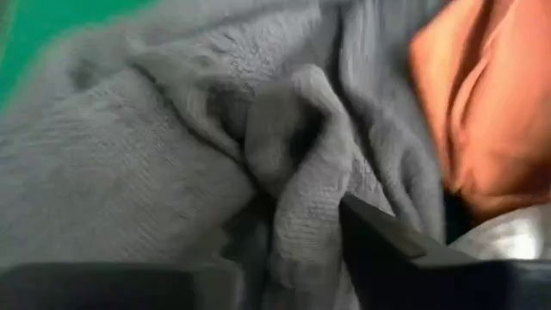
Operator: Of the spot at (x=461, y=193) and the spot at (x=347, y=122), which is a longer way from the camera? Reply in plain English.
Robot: My answer is the spot at (x=461, y=193).
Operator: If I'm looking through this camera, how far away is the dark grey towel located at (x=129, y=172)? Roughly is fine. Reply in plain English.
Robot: I'd estimate 0.10 meters.
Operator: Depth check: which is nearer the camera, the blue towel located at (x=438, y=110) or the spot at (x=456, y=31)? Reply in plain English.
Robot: No blue towel in view, so I can't say.
